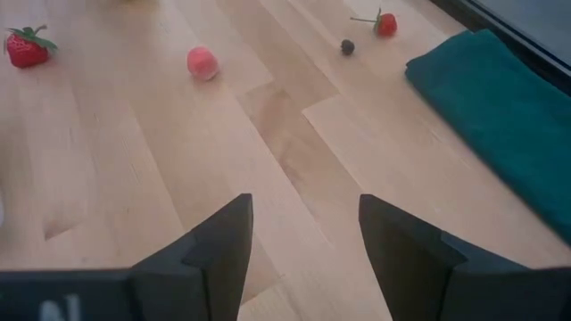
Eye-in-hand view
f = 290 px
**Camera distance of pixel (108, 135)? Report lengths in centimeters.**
Approximately 26.7 cm.

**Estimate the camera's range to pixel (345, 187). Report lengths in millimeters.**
Approximately 242 mm.

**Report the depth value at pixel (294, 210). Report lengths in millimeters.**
Approximately 232 mm.

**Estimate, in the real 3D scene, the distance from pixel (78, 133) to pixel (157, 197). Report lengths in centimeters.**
Approximately 11.0 cm.

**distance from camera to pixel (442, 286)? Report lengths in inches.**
Approximately 2.4 in.

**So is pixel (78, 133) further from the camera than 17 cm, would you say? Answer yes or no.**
Yes.

